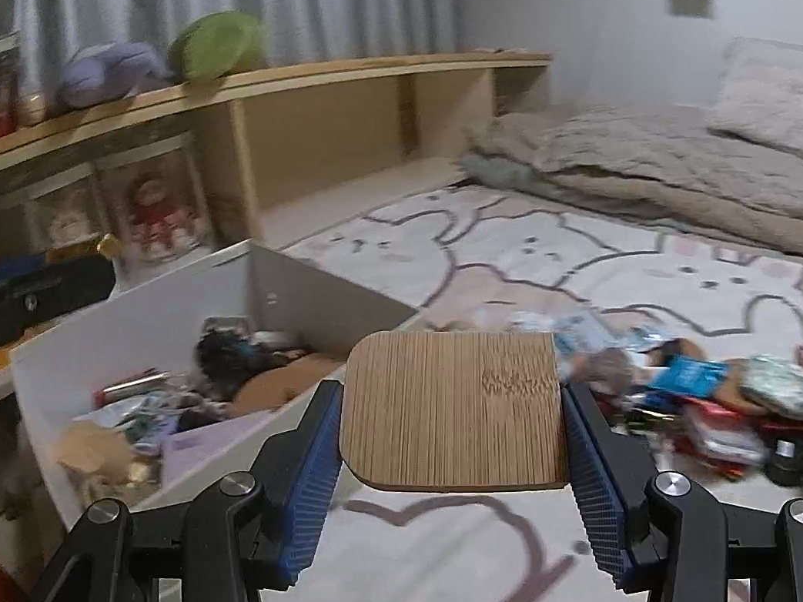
would the wooden block at (439,410) be more than 100 mm across
Return a boolean. Answer: False
Of the two, the wooden block at (439,410) and the white box, which is closest to the camera? Answer: The wooden block.
